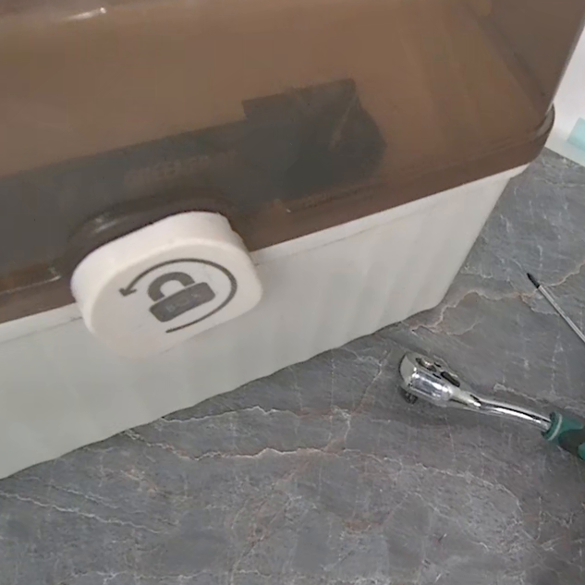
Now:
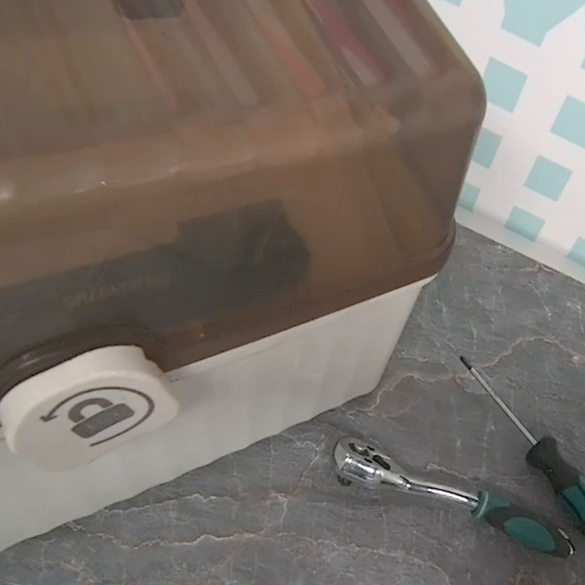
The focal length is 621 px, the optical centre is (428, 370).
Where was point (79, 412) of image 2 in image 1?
[158, 288]
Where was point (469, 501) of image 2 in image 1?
[541, 422]
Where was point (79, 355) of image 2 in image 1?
[161, 219]
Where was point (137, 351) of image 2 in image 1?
[222, 220]
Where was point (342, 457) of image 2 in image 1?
[409, 372]
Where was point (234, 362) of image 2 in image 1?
[314, 251]
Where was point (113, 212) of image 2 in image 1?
[210, 33]
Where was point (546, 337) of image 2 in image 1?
out of view
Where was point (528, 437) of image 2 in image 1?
out of view
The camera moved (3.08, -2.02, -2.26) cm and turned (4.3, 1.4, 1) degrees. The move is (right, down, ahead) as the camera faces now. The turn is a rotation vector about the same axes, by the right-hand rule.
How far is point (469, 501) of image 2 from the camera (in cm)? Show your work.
Same point in image 1: (541, 422)
Lens distortion: small, but non-square pixels can throw off triangulation
Estimated depth ≈ 37.2 cm
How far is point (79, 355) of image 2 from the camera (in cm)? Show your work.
Same point in image 1: (161, 219)
Lens distortion: small, but non-square pixels can throw off triangulation
Estimated depth ≈ 19.4 cm
